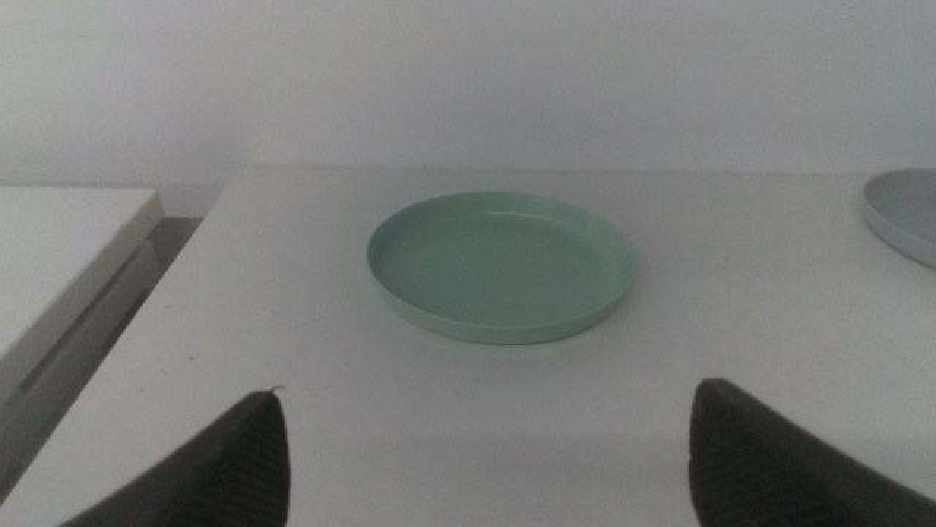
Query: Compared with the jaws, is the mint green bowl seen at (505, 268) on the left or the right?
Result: Right
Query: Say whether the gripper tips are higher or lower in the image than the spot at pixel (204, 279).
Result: Lower
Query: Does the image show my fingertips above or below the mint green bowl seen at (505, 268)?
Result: Below
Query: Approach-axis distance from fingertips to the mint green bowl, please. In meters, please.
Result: 0.344 metres
